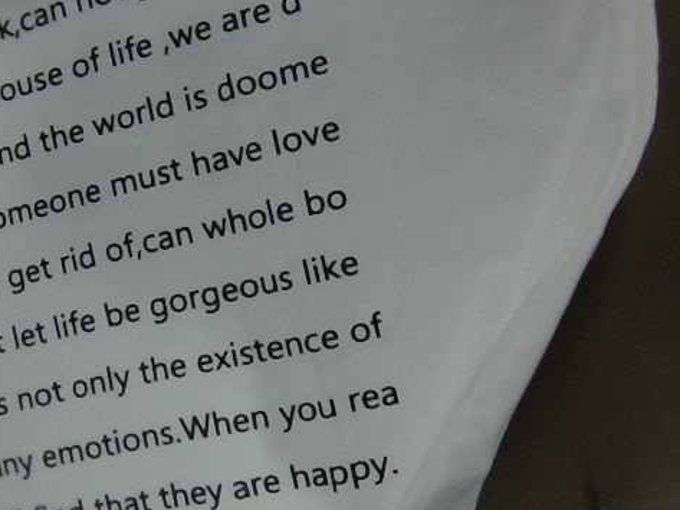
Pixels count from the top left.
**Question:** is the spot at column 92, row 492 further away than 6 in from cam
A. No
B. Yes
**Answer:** B

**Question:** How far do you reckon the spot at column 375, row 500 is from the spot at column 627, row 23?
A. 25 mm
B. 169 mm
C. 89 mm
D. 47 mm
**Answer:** B

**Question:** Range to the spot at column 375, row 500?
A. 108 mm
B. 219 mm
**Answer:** B

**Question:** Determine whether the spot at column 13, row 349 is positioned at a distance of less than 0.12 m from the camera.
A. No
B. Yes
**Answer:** A

